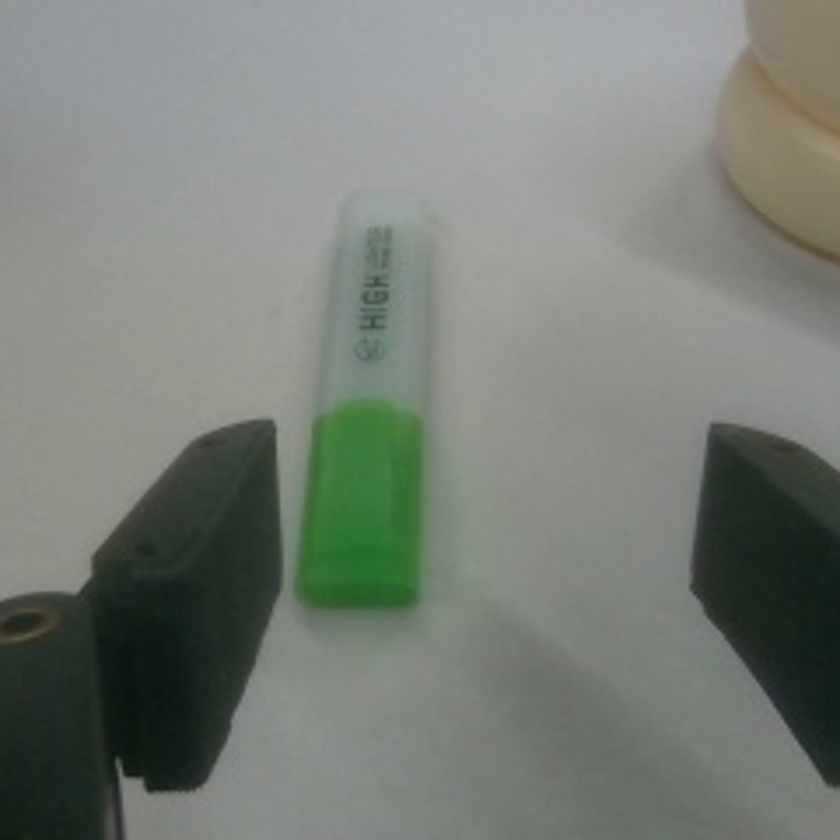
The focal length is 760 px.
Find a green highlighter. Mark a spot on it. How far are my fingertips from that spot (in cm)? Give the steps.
Where the fingertips would meet: pixel (482, 464), depth ≈ 11.2 cm
Green highlighter: pixel (365, 495), depth ≈ 15.6 cm
Forward = object depth − fingertip depth = 15.6 − 11.2 = 4.4 cm
Right of the fingertips ≈ -2.0 cm
Down from the fingertips ≈ 0.9 cm
Total distance = √(forward² + right² + down²) = √(4.4² + (-2.0)² + 0.9²) = 4.9 cm
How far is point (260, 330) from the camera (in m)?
0.202
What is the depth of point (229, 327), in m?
0.203
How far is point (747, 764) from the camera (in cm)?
13.1
